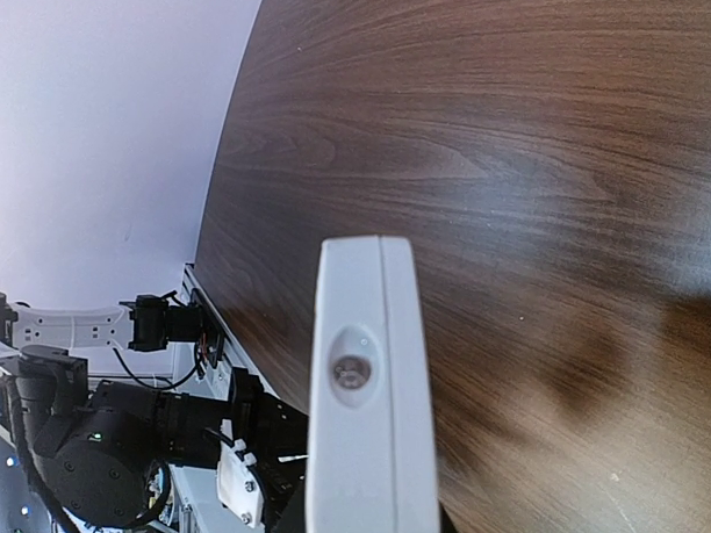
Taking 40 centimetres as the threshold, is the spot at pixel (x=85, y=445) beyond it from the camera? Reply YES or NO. NO.
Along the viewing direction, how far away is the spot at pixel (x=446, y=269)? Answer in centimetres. Looks like 25.3 centimetres.
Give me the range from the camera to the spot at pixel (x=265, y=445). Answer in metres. 0.258 metres from the camera.
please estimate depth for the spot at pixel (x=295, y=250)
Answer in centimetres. It's roughly 41.5 centimetres from the lens.
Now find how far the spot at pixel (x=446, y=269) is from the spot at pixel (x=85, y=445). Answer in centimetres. It comes to 24.0 centimetres.
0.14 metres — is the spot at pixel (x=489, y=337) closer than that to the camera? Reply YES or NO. NO.
